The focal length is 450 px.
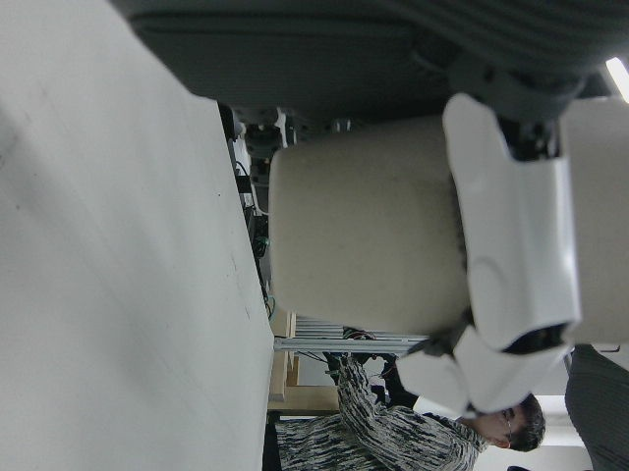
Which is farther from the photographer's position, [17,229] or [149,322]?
[149,322]

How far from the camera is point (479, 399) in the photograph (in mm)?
94

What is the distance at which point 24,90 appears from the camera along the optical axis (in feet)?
0.88

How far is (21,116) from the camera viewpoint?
0.27 m

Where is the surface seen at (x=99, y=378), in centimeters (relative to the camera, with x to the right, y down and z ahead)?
(-17.2, 11.5, 36.1)

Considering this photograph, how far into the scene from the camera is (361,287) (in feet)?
0.35

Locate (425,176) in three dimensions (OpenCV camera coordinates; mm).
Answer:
(25, -13, 102)

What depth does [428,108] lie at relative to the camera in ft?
0.32

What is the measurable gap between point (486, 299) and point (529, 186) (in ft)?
0.07

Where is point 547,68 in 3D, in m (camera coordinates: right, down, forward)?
(0.032, -0.023, 0.062)

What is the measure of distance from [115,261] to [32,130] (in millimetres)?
138

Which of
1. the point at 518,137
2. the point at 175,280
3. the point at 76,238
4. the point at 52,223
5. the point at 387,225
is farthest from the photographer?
the point at 175,280

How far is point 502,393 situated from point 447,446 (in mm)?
1549

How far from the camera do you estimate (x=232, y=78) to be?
8.6 cm

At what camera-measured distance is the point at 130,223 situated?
0.41m

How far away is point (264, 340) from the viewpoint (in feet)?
4.08

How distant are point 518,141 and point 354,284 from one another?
0.160 feet

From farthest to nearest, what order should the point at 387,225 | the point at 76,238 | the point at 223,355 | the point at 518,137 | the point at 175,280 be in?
1. the point at 223,355
2. the point at 175,280
3. the point at 76,238
4. the point at 387,225
5. the point at 518,137

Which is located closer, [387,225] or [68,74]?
[387,225]

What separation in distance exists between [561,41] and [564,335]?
0.05 m

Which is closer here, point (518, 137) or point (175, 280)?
point (518, 137)

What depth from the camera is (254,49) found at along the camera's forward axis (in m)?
0.08

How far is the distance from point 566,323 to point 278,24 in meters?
0.07
